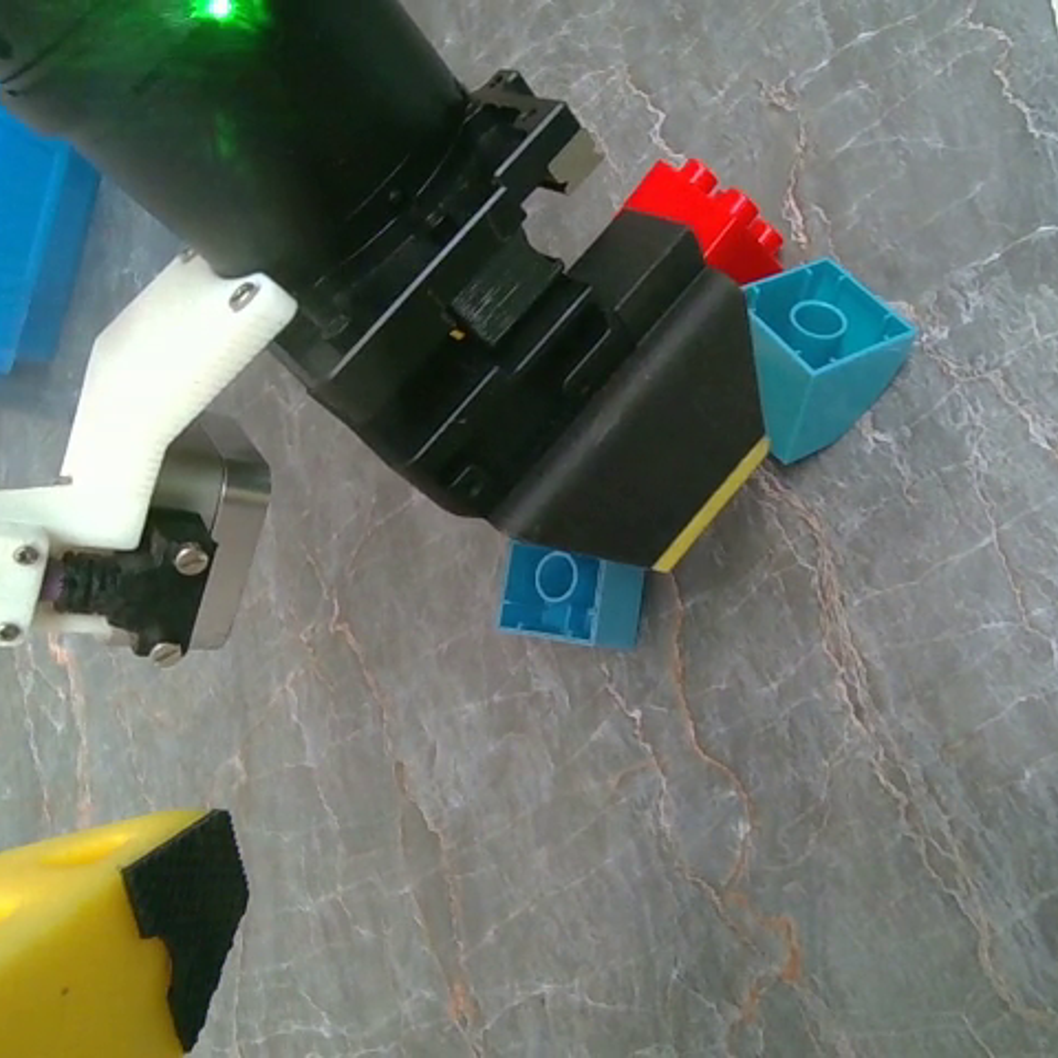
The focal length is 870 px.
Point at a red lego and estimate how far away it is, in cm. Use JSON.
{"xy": [739, 243], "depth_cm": 20.6}
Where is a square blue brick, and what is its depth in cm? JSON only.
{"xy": [832, 347], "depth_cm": 19.6}
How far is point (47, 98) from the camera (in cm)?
11.9
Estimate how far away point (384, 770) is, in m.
0.269
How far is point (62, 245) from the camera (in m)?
0.423
